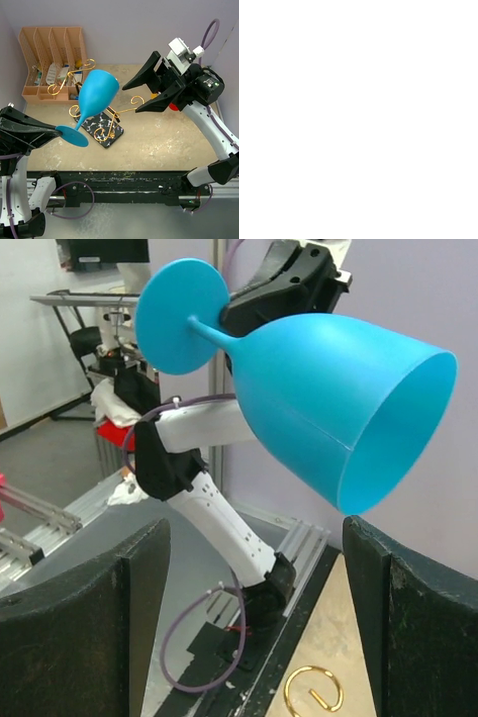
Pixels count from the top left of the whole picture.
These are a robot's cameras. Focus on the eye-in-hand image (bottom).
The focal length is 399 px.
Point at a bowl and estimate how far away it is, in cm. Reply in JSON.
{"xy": [333, 383], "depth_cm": 15.1}
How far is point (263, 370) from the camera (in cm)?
17.7
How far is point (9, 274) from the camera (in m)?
2.398
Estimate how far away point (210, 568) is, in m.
0.835
